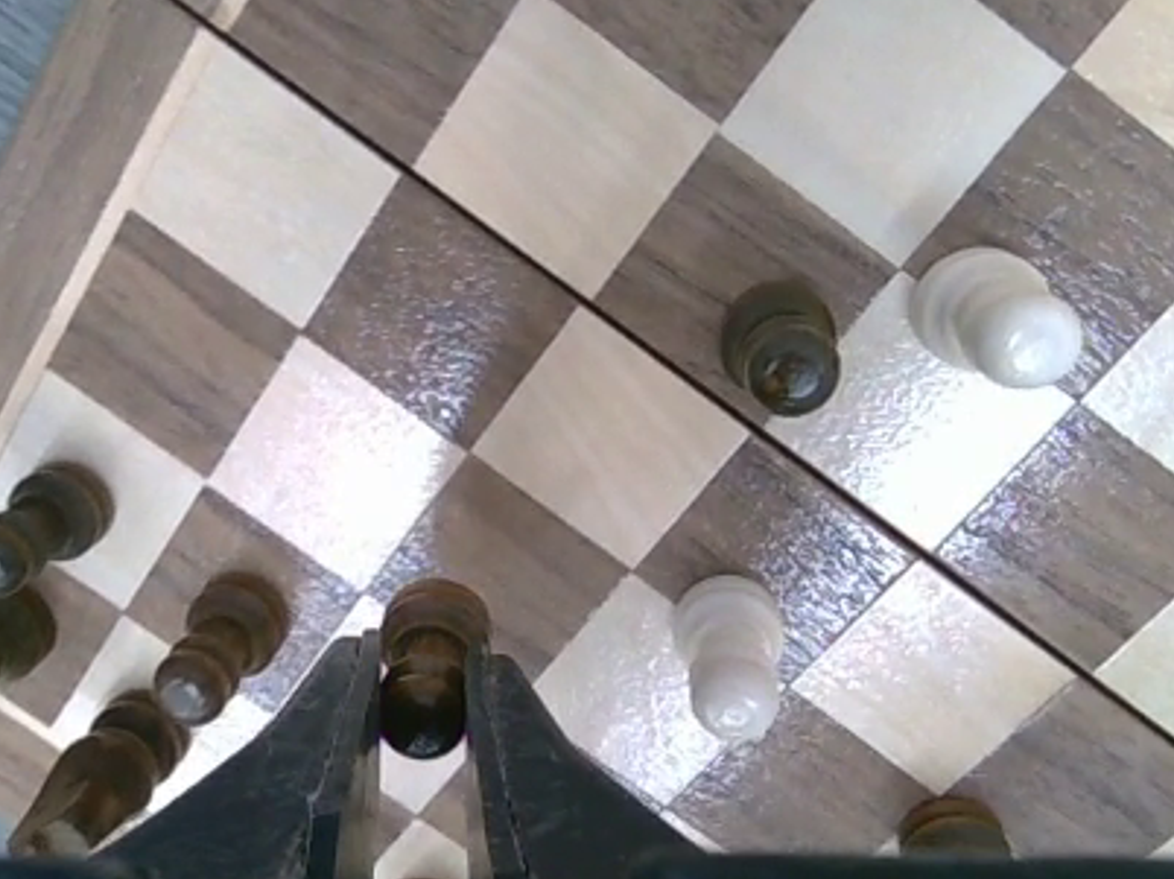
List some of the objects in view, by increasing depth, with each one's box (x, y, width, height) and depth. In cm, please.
- white chess piece: [908, 248, 175, 140], 12.9 cm
- white chess piece: [672, 575, 114, 167], 16.0 cm

